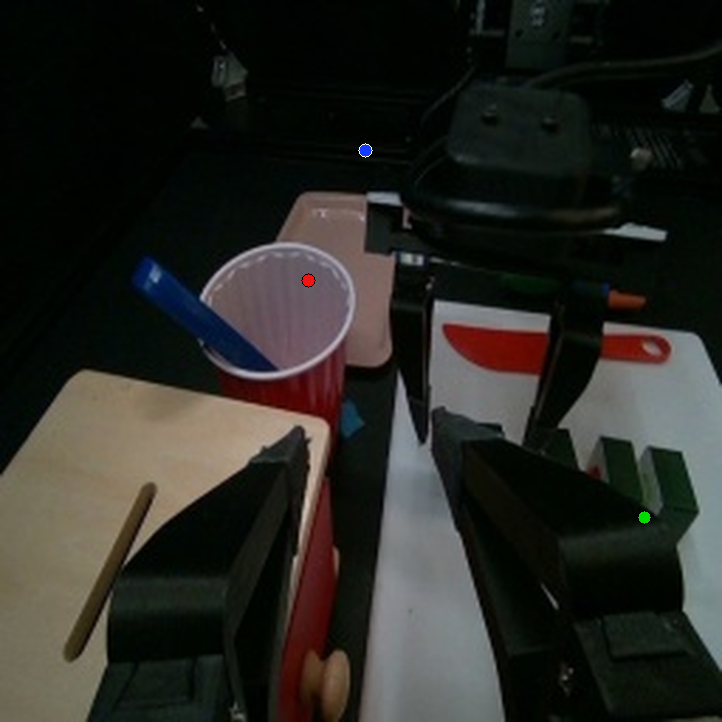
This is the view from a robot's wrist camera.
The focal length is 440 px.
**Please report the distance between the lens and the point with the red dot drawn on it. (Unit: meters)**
0.288 m

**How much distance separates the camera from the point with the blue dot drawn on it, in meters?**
0.567 m

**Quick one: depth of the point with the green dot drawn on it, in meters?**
0.076 m

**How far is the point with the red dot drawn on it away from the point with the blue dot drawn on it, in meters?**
0.327 m

